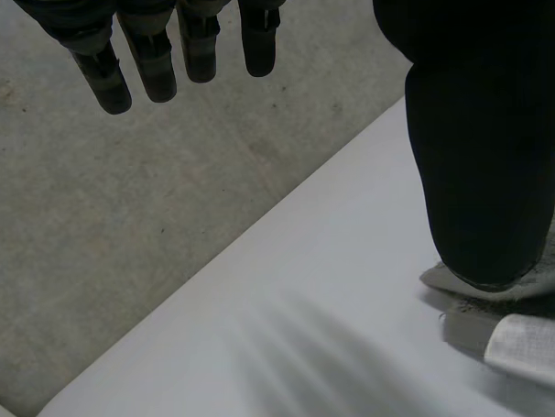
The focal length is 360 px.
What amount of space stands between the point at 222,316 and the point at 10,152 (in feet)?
1.332

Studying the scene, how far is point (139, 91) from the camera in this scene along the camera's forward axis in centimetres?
59.7

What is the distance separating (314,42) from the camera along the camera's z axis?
0.712 meters

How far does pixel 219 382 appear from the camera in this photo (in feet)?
1.201

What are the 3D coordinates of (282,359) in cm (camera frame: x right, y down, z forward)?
(0.5, 14.5, 34.1)

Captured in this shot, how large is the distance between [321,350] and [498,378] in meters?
0.145

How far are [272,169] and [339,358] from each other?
17.90 inches

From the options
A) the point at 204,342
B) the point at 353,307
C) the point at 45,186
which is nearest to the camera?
the point at 353,307

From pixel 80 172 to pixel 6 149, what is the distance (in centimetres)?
10.3

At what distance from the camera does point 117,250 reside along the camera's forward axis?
607mm

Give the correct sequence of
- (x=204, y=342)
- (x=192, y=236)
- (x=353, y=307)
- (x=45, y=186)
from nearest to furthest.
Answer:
1. (x=353, y=307)
2. (x=204, y=342)
3. (x=45, y=186)
4. (x=192, y=236)

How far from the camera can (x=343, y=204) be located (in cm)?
53.9

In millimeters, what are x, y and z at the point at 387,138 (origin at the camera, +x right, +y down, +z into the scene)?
(198, -125, 649)

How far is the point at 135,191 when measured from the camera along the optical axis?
23.99 inches

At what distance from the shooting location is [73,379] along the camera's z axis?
59.2 cm

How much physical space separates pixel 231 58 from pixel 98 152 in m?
0.285

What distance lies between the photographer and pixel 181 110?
0.627m

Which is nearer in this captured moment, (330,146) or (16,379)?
(16,379)

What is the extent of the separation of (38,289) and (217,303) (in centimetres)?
30.1

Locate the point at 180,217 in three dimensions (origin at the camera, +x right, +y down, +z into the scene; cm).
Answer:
(-17.4, 1.7, 64.4)

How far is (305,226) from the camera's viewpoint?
21.79 inches

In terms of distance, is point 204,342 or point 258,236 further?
point 258,236

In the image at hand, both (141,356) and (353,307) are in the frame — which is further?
(141,356)
